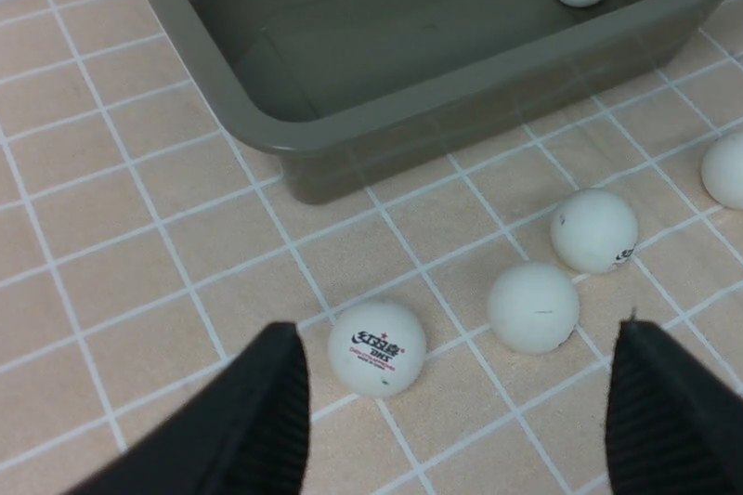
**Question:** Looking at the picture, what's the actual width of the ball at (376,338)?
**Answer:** 3.8 cm

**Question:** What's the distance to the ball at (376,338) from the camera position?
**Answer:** 31.7 cm

